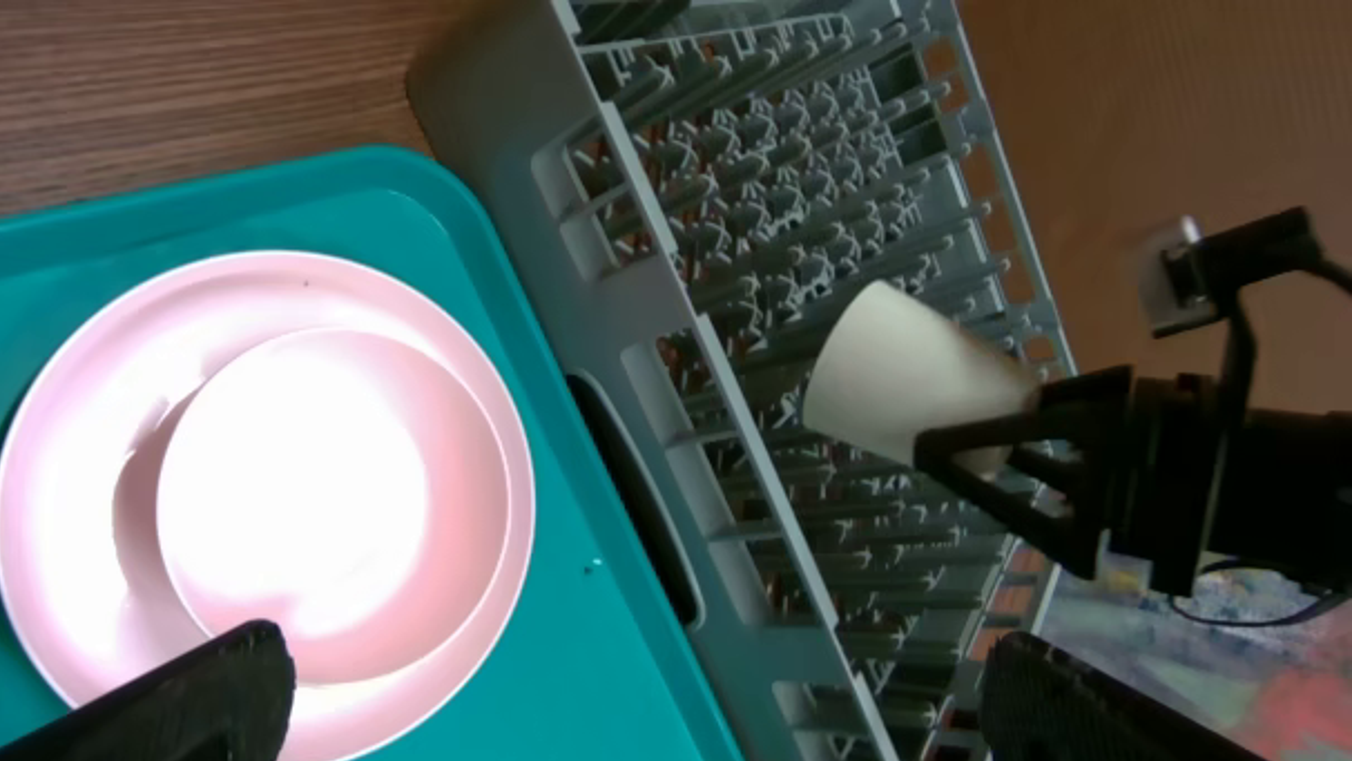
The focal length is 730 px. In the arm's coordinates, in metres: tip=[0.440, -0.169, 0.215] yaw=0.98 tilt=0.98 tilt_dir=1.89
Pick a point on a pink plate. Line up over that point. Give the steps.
Pink plate: at (99, 617)
Going straight down, the gripper lands at: (213, 616)
Error right in the image: about -0.033 m
Error up in the image: about 0.001 m
Image right, in the arm's axes = (cos(yaw), sin(yaw)) = (cos(0.98), sin(0.98)) = (0.557, 0.830)
Image up, in the arm's axes = (-sin(yaw), cos(yaw)) = (-0.830, 0.557)
Move = error right * image right + error up * image up = -0.033 * (0.557, 0.830) + 0.001 * (-0.830, 0.557) = (-0.019, -0.027) m
Target = tip + move = (0.440, -0.169) + (-0.019, -0.027) = (0.421, -0.196) m
Length of the move = sqrt((-0.019)^2 + (-0.027)^2) = 0.033 m
Lined up before moving (within 0.02 m)? 0.033 >= 0.02, so no
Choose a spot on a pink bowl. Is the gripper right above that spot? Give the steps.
Pink bowl: at (333, 489)
Going straight down, the gripper lands at: (213, 616)
Error right in the image: about 0.036 m
Error up in the image: about 0.048 m
Image right, in the arm's axes = (cos(yaw), sin(yaw)) = (cos(0.98), sin(0.98)) = (0.557, 0.830)
Image up, in the arm's axes = (-sin(yaw), cos(yaw)) = (-0.830, 0.557)
Move = error right * image right + error up * image up = 0.036 * (0.557, 0.830) + 0.048 * (-0.830, 0.557) = (-0.020, 0.057) m
Target = tip + move = (0.440, -0.169) + (-0.020, 0.057) = (0.420, -0.112) m
Length of the move = sqrt((-0.020)^2 + 0.057^2) = 0.060 m
Lined up (within 0.02 m)? 0.060 >= 0.02, so no
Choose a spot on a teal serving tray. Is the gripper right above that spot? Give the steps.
Teal serving tray: at (585, 724)
Going straight down, the gripper lands at: (213, 616)
Error right in the image: about 0.171 m
Error up in the image: about -0.050 m
Image right, in the arm's axes = (cos(yaw), sin(yaw)) = (cos(0.98), sin(0.98)) = (0.557, 0.830)
Image up, in the arm's axes = (-sin(yaw), cos(yaw)) = (-0.830, 0.557)
Move = error right * image right + error up * image up = 0.171 * (0.557, 0.830) + (-0.050) * (-0.830, 0.557) = (0.137, 0.114) m
Target = tip + move = (0.440, -0.169) + (0.137, 0.114) = (0.577, -0.055) m
Length of the move = sqrt(0.137^2 + 0.114^2) = 0.178 m
Lined up (within 0.02 m)? 0.178 >= 0.02, so no
